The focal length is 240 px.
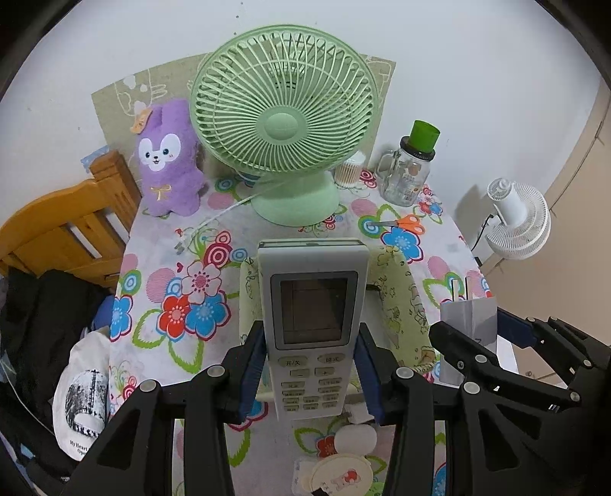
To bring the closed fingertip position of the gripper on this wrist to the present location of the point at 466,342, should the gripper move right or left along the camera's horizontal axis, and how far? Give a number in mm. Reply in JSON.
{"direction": "right", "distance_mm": 88}

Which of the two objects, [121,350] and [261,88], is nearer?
[261,88]

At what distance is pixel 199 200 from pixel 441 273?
0.493 metres

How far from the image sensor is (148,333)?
28.4 cm

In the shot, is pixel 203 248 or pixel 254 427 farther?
pixel 203 248

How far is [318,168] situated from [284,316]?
0.828 ft

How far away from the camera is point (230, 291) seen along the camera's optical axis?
33.4cm

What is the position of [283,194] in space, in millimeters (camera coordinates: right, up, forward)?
(-45, 131, 413)

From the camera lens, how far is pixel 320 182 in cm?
44.3

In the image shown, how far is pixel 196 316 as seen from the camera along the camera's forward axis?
0.309 meters

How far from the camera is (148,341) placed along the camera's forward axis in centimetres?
27.8

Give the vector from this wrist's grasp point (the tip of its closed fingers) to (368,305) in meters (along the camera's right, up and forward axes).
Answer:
(0.089, -0.022, 0.202)

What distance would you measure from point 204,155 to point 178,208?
0.421 feet

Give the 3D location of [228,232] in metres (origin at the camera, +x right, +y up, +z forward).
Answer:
(-0.140, 0.059, 0.392)

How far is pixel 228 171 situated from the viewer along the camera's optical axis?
465 mm

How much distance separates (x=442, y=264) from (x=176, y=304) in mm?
465

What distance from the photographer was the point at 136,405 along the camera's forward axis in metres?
0.051

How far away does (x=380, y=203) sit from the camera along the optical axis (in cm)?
46.3

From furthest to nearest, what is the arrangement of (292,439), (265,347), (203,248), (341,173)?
(341,173) > (203,248) > (292,439) > (265,347)

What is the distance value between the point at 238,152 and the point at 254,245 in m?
0.169

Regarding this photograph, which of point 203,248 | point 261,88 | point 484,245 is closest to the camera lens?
point 261,88

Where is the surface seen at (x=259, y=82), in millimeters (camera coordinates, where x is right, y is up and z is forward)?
(-46, 174, 169)

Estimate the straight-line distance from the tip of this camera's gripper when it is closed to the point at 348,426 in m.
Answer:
0.199

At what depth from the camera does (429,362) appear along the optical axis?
20.6cm

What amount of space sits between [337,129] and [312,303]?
8.10 inches

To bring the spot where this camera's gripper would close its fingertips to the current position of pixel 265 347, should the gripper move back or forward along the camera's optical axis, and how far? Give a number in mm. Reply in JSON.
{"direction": "back", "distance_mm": 26}
